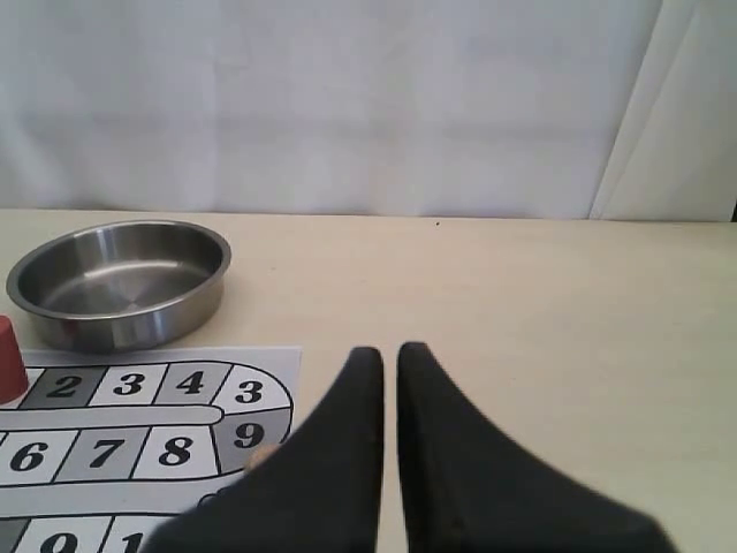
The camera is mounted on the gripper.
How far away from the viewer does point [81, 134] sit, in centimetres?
67.2 centimetres

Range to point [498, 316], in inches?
20.6 inches

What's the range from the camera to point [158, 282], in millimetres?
556 millimetres

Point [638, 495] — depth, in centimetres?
35.3 centimetres

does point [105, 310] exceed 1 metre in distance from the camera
no

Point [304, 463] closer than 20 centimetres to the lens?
yes

